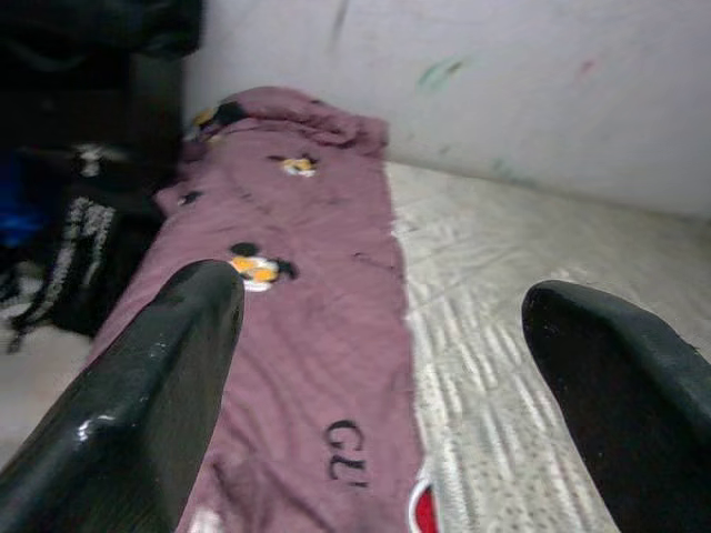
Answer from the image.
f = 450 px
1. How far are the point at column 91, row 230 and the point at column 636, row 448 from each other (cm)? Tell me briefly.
~109.8 centimetres
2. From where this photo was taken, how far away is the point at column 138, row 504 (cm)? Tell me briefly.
About 6.0 centimetres.
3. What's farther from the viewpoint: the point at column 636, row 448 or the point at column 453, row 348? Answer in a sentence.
That would be the point at column 453, row 348.
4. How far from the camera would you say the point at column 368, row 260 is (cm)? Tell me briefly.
Approximately 83.1 centimetres.
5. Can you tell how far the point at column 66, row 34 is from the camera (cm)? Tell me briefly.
Around 82.3 centimetres.
